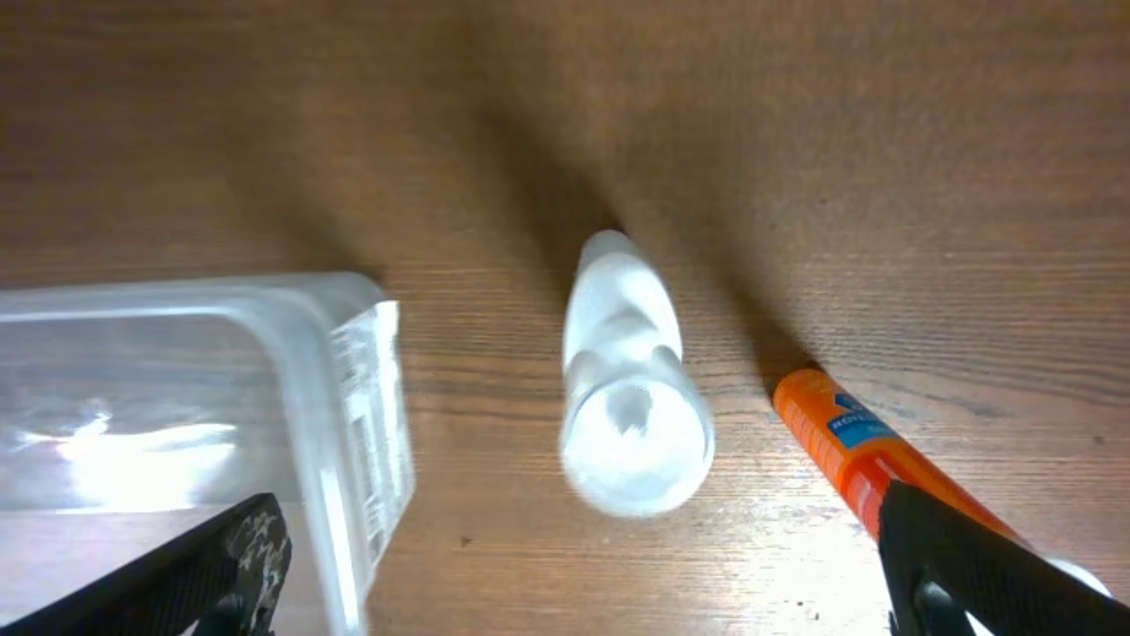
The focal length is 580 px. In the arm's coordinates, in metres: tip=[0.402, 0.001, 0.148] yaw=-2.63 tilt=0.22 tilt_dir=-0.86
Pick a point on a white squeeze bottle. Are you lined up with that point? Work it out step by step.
White squeeze bottle: at (638, 431)
Going straight down, the gripper lands at: (567, 430)
Error right in the image ≈ 0.017 m
Error up in the image ≈ 0.001 m
Image right, in the arm's axes = (cos(yaw), sin(yaw)) = (cos(-2.63), sin(-2.63)) = (-0.872, -0.490)
Image up, in the arm's axes = (-sin(yaw), cos(yaw)) = (0.490, -0.872)
Move = error right * image right + error up * image up = 0.017 * (-0.872, -0.490) + 0.001 * (0.490, -0.872) = (-0.014, -0.009) m
New position = tip + move = (0.402, 0.001) + (-0.014, -0.009) = (0.388, -0.008) m
Length of the move = sqrt((-0.014)^2 + (-0.009)^2) = 0.017 m
Lined up (within 0.02 m)? 0.017 < 0.02, so yes
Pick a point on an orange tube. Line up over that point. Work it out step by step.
Orange tube: at (860, 453)
Going straight down, the gripper lands at: (567, 430)
Error right in the image ≈ 0.091 m
Error up in the image ≈ -0.025 m
Image right, in the arm's axes = (cos(yaw), sin(yaw)) = (cos(-2.63), sin(-2.63)) = (-0.872, -0.490)
Image up, in the arm's axes = (-sin(yaw), cos(yaw)) = (0.490, -0.872)
Move = error right * image right + error up * image up = 0.091 * (-0.872, -0.490) + (-0.025) * (0.490, -0.872) = (-0.092, -0.023) m
New position = tip + move = (0.402, 0.001) + (-0.092, -0.023) = (0.310, -0.022) m
Length of the move = sqrt((-0.092)^2 + (-0.023)^2) = 0.095 m
Already lined up (within 0.02 m)? 0.095 >= 0.02, so no
